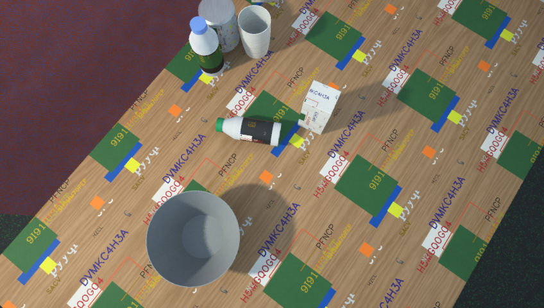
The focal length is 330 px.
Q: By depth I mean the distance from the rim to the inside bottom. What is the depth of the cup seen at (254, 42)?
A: about 10.3 cm
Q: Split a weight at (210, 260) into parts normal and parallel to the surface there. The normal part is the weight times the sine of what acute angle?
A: about 27°
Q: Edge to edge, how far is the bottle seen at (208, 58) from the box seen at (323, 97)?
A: about 20.5 cm
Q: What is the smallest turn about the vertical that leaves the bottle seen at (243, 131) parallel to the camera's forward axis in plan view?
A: about 81°
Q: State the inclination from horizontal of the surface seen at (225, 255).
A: about 65°
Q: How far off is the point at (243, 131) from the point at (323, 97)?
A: about 17.7 cm
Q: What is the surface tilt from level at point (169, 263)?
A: about 66°
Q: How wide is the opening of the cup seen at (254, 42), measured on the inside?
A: about 6.4 cm
